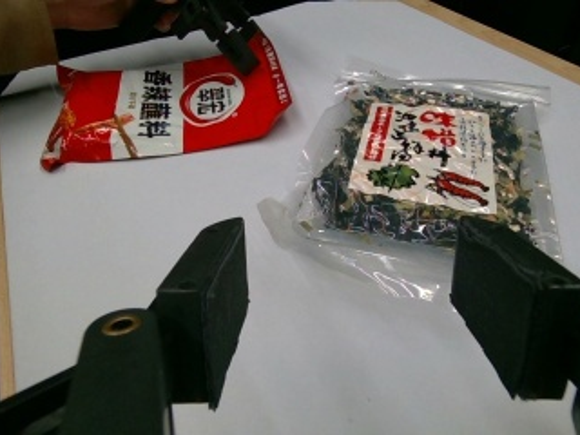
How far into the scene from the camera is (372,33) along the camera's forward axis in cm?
47.4

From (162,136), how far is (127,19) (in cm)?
14.2

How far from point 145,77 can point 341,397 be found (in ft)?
1.178

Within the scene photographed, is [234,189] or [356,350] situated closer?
[356,350]

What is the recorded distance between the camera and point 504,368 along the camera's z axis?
0.075 metres

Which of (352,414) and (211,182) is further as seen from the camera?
(211,182)

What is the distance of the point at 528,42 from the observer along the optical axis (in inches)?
54.43

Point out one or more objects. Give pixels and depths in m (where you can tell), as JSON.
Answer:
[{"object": "red bag", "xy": [158, 104], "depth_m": 0.380}, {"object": "clear bag", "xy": [426, 164]}]

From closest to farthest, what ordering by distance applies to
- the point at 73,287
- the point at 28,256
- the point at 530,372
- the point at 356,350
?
the point at 530,372
the point at 356,350
the point at 73,287
the point at 28,256

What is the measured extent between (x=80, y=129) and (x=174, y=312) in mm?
328

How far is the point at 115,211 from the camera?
0.974ft

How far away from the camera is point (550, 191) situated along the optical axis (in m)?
0.259

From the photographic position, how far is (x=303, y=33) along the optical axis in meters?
0.485

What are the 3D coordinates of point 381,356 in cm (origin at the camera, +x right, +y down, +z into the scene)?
(4.9, 7.4, 20.6)

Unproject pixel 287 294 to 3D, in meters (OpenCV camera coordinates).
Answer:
(-0.001, 0.046, 0.236)

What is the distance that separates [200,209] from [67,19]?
0.806 ft

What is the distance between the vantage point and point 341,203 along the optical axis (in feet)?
0.857

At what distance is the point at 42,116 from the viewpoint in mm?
391
